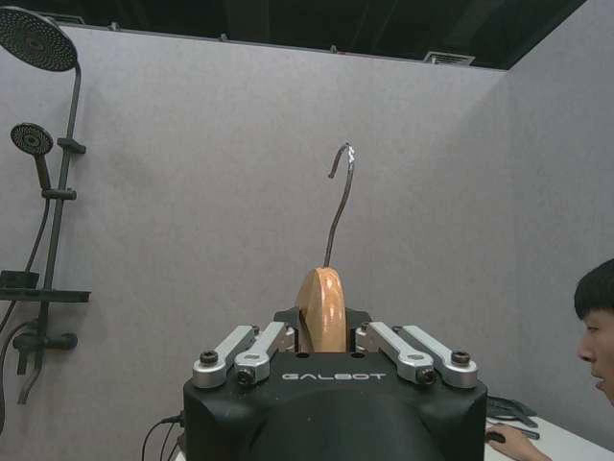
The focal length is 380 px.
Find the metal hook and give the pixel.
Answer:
[346, 193]

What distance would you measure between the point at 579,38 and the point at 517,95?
0.32m

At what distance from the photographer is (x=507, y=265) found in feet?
5.11

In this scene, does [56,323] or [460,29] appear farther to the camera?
[460,29]

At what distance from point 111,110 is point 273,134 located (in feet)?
2.11

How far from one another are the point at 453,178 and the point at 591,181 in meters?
0.48

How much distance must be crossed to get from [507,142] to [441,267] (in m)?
0.65

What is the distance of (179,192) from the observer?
145.2cm

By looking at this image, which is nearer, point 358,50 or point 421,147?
point 421,147

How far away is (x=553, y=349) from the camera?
4.400 feet

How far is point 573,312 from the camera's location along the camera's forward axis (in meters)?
1.26

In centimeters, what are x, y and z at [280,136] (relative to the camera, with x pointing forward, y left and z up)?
(153.1, 9.3, 39.0)

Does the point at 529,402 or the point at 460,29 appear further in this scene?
the point at 460,29

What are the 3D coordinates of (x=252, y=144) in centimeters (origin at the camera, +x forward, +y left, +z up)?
(151.4, 20.4, 35.5)

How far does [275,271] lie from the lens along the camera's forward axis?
1.45 m

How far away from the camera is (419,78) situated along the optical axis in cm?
164.4

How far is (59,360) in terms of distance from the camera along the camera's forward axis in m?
1.31

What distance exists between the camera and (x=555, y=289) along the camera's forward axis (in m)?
1.34
